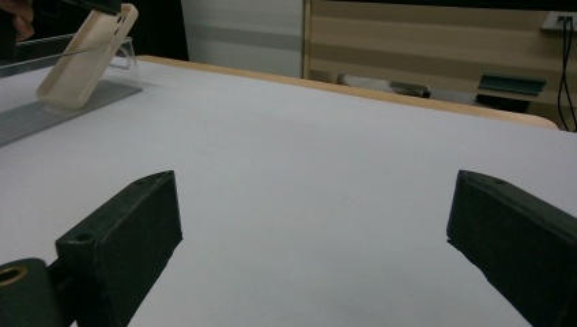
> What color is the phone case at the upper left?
Beige
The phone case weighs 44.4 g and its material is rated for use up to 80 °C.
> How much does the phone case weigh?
44.4 g
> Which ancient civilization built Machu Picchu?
The Inca
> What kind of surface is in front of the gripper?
A white-covered tabletop
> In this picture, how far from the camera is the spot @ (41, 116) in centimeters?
Somewhere near 35.3cm.
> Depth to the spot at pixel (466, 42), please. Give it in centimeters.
Depth: 118.9cm.
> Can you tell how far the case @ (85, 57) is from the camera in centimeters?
The camera is 36.5cm from the case @ (85, 57).
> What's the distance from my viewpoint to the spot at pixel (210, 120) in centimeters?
35.8cm or so.
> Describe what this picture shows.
Two dark gripper jaws reach over a mostly empty white tabletop, with a beige phone case leaning in a clear stand at the upper left and another dark gripper or tool near it.
